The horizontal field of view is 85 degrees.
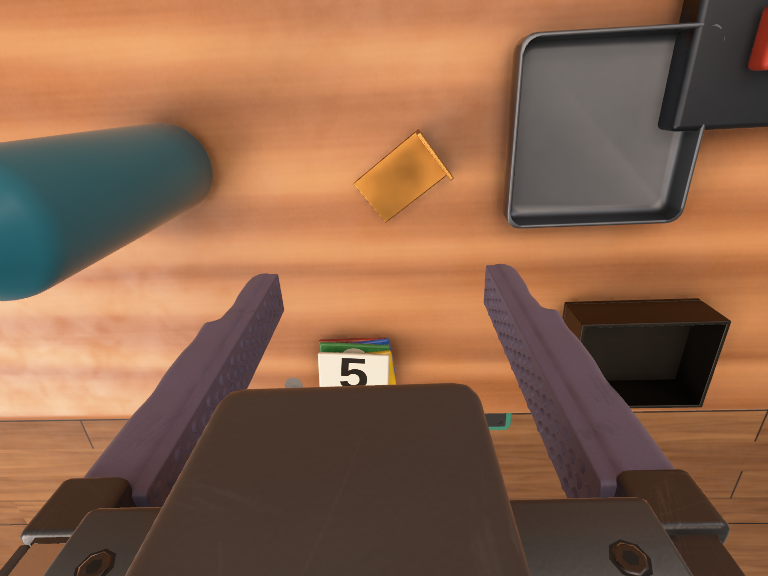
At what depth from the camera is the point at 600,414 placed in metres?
0.087

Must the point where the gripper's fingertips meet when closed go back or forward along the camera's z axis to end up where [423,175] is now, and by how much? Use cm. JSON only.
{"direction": "forward", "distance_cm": 13.4}

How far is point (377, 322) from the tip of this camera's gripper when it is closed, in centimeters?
19.2

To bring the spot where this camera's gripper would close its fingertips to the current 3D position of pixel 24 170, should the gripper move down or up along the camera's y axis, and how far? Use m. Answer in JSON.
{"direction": "up", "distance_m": 0.045}

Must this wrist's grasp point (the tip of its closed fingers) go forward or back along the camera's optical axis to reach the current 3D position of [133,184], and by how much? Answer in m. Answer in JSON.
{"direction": "forward", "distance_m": 0.047}

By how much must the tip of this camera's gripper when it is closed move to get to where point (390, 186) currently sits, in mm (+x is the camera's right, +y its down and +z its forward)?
(5, -74, 138)

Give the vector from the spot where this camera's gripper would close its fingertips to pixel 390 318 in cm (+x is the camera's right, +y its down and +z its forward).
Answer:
(0.6, 2.6, 18.8)

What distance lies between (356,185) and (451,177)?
70 mm

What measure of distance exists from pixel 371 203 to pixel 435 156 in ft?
0.201

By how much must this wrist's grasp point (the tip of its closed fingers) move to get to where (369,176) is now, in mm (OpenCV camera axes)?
(-10, -81, 135)

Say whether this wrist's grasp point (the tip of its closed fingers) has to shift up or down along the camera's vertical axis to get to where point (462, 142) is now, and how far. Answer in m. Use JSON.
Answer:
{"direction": "up", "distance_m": 0.102}

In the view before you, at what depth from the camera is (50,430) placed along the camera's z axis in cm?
143.1

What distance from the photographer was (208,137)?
0.299 m

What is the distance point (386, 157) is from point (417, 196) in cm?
3.6

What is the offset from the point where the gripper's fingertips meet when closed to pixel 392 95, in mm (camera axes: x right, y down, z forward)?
(6, -130, 115)

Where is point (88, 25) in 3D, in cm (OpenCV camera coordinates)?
(-19.1, -17.0, 27.2)

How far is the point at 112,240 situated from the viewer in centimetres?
20.5

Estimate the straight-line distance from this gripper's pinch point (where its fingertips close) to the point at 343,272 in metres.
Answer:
0.175

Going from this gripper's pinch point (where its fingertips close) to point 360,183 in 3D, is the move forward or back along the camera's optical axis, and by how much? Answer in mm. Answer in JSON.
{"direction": "forward", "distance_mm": 138}

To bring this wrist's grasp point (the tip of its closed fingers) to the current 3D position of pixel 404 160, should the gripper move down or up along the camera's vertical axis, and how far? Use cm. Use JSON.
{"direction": "up", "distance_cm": 9.0}
